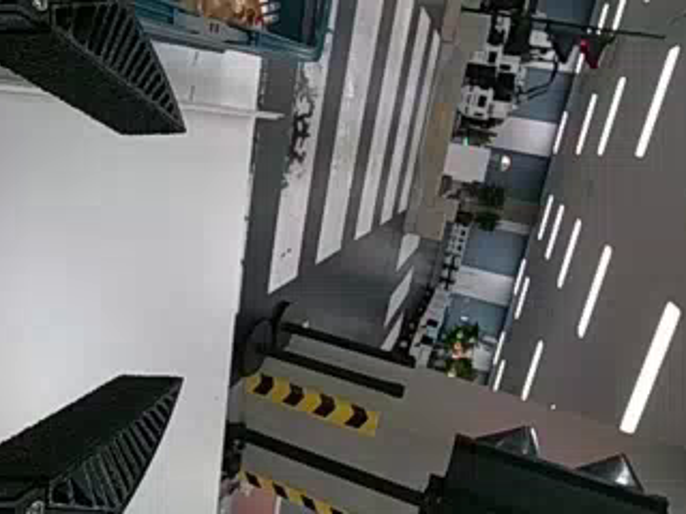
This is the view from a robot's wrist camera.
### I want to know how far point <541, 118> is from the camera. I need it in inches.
545.3 in

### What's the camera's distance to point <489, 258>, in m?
14.766 m

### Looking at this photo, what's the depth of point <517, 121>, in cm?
1409.5 cm

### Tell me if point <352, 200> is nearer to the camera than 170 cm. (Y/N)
N

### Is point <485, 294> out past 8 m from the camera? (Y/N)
Y

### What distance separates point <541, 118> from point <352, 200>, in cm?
1217.5 cm

